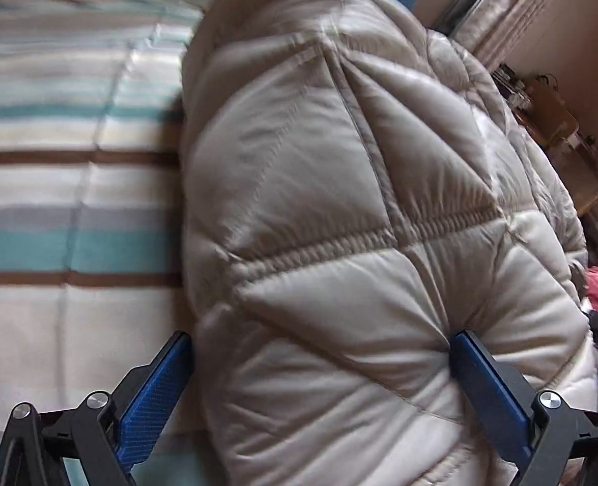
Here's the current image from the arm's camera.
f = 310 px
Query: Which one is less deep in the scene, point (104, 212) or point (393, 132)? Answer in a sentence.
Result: Between point (104, 212) and point (393, 132), the one more in the foreground is point (393, 132).
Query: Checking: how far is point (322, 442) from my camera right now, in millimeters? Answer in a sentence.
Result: Point (322, 442) sits 74 millimetres from the camera.
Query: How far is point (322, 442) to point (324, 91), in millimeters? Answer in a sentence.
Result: Between point (322, 442) and point (324, 91), the distance is 106 millimetres.
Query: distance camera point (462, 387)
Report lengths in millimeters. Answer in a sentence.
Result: Point (462, 387) lies at roughly 87 millimetres from the camera.
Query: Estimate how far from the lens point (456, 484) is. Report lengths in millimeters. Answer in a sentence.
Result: From where the picture was taken, point (456, 484) is about 68 millimetres away.
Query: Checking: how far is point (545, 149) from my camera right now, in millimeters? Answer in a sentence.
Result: The estimated depth of point (545, 149) from the camera is 1289 millimetres.
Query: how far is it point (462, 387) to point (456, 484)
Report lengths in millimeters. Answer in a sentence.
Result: Point (462, 387) and point (456, 484) sit about 35 millimetres from each other.
